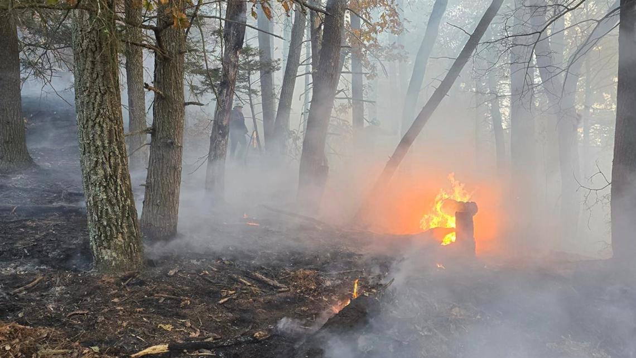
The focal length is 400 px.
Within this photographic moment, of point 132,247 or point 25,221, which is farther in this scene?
point 25,221

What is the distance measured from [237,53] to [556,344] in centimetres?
747

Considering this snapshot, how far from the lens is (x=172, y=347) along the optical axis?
11.5ft

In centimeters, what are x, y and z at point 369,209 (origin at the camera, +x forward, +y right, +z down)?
(1025, 133, 79)

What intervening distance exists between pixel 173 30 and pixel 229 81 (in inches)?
87.3

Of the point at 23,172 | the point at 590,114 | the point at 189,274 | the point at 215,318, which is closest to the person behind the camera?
the point at 215,318

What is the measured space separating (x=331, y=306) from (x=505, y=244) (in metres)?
9.65

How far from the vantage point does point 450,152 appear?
28500mm

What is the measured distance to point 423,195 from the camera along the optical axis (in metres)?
14.9

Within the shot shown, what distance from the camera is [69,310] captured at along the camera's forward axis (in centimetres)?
385

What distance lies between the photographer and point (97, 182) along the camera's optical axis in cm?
442

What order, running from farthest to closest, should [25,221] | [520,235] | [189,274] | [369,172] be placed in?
[369,172]
[520,235]
[25,221]
[189,274]

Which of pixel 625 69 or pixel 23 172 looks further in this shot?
pixel 23 172

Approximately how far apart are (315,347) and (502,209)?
12.3m

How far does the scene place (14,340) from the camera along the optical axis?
3.05 metres

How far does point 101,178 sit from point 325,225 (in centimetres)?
516

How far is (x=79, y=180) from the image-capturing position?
10141mm

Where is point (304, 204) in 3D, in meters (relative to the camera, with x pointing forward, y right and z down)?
(9.88, -0.32, 0.64)

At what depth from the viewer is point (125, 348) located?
3365 millimetres

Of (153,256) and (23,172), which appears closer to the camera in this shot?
(153,256)

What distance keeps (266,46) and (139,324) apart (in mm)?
13610

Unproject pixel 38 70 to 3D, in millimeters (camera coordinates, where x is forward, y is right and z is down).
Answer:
(9062, -6351, -2457)

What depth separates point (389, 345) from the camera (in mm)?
3957
